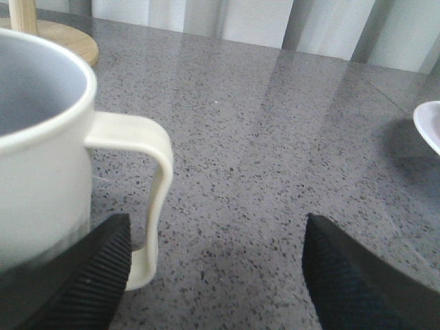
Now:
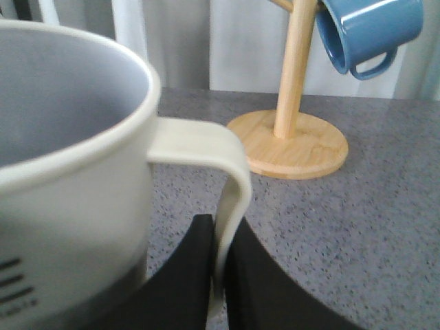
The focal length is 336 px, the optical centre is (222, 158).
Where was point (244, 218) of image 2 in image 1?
on the gripper
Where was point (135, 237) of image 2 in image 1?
moved
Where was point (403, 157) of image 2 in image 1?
[151, 73]
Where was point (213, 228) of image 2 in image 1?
on the gripper
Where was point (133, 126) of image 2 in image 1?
moved
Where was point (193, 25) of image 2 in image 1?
out of view
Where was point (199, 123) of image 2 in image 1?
moved
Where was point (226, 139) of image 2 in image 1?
moved
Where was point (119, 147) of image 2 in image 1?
moved
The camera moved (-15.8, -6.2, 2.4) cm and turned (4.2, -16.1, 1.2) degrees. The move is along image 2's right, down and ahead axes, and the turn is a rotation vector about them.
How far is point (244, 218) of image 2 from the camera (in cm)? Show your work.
Match in image 1: it moves with the camera, so can't triangulate
Estimated depth ≈ 10.7 cm
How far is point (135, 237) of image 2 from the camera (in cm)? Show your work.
Match in image 1: it moved, so can't triangulate
Estimated depth ≈ 8.5 cm
